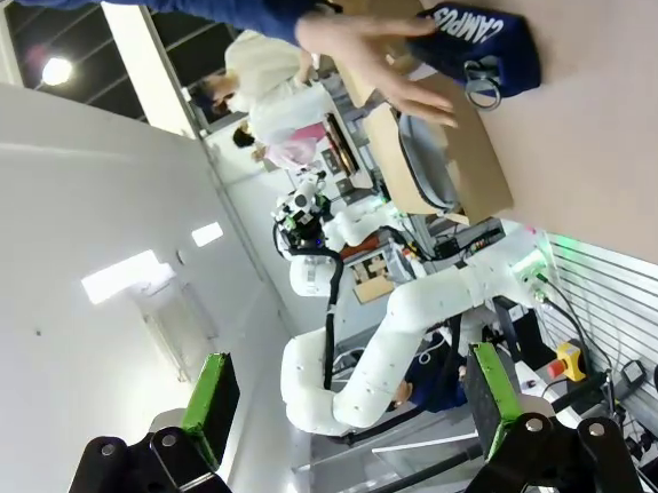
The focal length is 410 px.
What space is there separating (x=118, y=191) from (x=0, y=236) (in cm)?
151.5

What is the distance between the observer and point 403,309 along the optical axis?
34.84 inches

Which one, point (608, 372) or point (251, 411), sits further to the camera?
point (251, 411)

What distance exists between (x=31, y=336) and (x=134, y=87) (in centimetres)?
454.2

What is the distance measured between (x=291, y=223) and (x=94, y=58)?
5.633 metres

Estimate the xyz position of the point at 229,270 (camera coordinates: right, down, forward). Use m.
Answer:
(-1.177, 0.283, 4.829)

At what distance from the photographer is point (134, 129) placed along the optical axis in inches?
156.14

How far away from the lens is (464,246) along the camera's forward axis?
2.495m

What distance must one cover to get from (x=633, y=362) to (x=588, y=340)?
0.179 m

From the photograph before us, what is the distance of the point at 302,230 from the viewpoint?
42.92 inches

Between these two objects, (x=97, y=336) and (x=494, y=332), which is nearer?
(x=97, y=336)

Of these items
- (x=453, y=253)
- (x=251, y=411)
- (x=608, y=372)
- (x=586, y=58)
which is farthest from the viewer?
(x=251, y=411)

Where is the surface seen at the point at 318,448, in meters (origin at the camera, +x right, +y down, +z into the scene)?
(-0.110, 2.234, 4.231)

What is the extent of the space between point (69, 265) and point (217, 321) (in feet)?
6.128

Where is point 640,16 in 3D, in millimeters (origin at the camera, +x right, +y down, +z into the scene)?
(232, -172, 213)

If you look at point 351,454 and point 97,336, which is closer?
point 97,336

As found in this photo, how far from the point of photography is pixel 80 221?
2.408 metres

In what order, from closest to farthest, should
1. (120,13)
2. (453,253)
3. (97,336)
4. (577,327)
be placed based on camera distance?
(577,327) < (97,336) < (453,253) < (120,13)

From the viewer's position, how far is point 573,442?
0.285 feet

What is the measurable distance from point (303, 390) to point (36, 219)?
1.955 m

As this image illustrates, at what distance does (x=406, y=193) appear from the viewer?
90.1 centimetres

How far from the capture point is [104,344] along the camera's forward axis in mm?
2103

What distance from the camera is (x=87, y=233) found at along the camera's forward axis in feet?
7.942
